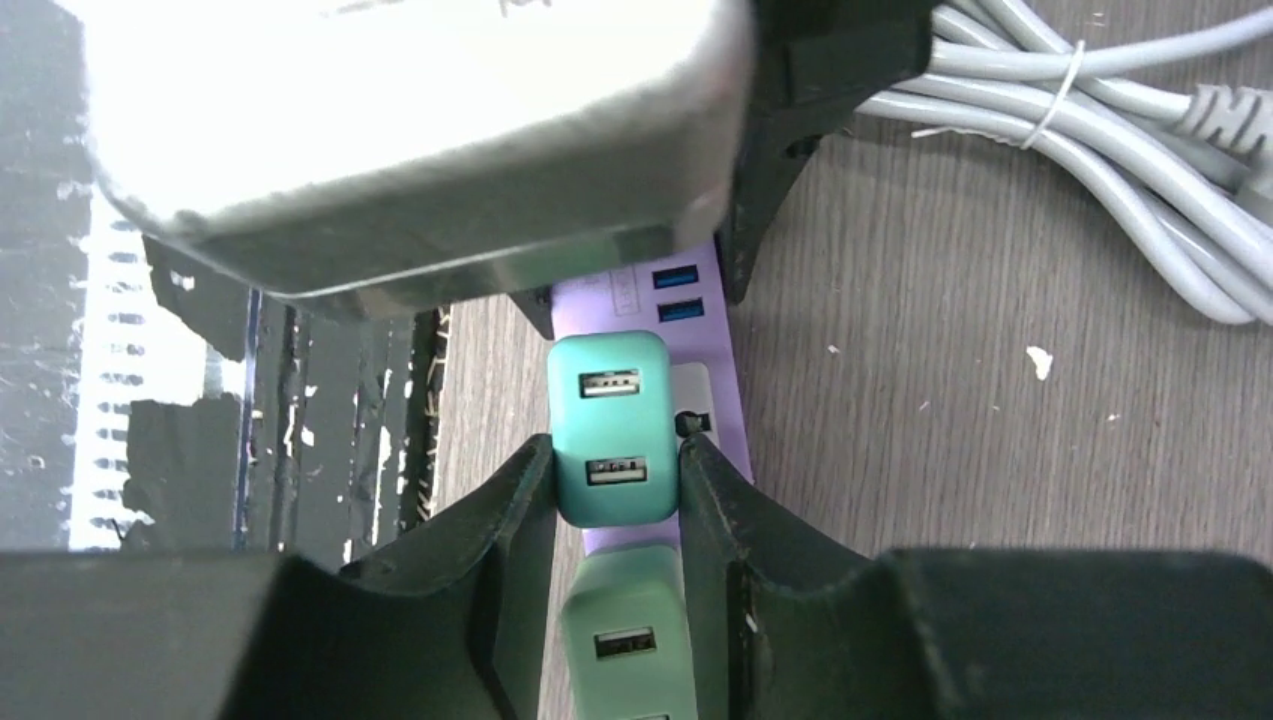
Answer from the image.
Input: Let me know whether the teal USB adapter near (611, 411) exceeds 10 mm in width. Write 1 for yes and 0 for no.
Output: 1
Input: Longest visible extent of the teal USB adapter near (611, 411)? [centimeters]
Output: 4.0 cm
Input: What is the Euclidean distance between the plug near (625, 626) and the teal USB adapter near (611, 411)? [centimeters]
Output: 4.5 cm
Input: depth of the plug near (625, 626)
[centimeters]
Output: 13.4 cm
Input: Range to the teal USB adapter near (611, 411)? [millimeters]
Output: 134 mm
